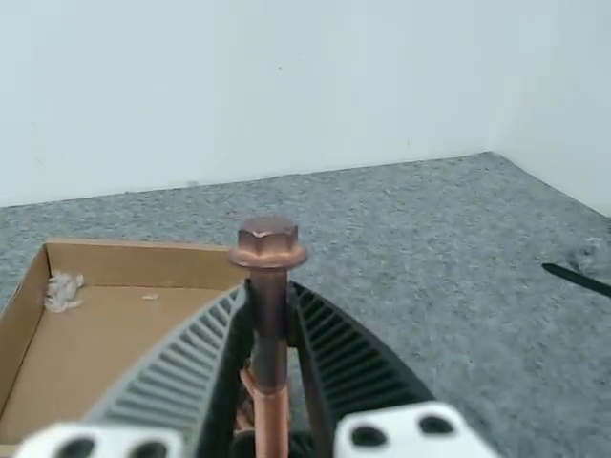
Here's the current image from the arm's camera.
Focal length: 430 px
Range to pixel 255,58, in inches? No need to be exact. Just the number.
=> 17
I need to know which is nearer the camera, pixel 583,102 or pixel 564,265.
=> pixel 564,265
Work out how far pixel 19,396 is from the camera's viewpoint. Use inches. No need to be exact. Just the number.
=> 10
Depth to pixel 112,288, please. Use inches. No need to be exact. Just the number.
=> 13
Work out whether pixel 96,106 or pixel 583,256 is the more distant one.
=> pixel 583,256
Based on this photo, what's the distance between pixel 112,288 and pixel 96,106, in inches? No need to be exact. Just the number.
=> 7
